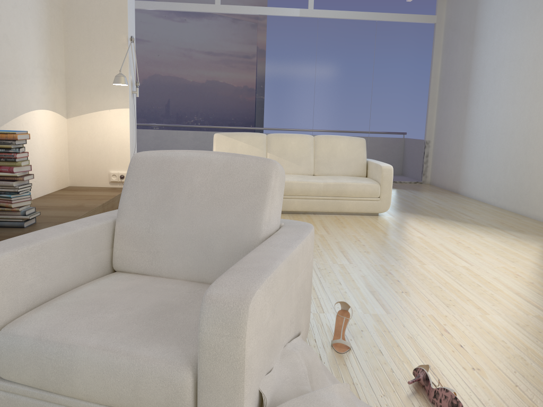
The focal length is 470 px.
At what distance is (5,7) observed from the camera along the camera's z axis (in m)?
3.98

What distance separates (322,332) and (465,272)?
1.51 metres

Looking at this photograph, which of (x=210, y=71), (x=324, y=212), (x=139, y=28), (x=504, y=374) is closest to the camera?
(x=504, y=374)

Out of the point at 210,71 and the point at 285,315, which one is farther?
the point at 210,71

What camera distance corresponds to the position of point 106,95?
5.39 meters

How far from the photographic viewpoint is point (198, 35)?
13.2m

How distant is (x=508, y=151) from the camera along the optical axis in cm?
591

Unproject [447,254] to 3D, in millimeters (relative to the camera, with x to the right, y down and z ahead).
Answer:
(1396, 402, 3735)

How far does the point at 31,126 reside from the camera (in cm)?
450

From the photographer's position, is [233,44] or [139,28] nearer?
[139,28]

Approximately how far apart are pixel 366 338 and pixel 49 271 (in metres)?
1.40

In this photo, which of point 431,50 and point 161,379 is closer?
point 161,379

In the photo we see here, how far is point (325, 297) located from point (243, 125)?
1250 cm

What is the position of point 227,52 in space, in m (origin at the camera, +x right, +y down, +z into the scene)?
(-1.30, -4.48, 13.96)

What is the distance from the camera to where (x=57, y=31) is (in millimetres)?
5067

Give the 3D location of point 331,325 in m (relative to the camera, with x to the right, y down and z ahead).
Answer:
(0.29, 0.60, 2.32)

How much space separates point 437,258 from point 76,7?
4.59 meters

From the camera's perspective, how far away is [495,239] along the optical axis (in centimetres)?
430

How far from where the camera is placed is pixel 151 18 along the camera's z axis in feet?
40.0

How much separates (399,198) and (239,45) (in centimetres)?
943

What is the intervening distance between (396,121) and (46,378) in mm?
7722

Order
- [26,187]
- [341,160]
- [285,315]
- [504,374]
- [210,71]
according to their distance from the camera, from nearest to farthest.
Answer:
1. [285,315]
2. [504,374]
3. [26,187]
4. [341,160]
5. [210,71]

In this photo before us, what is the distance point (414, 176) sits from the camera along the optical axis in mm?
8412
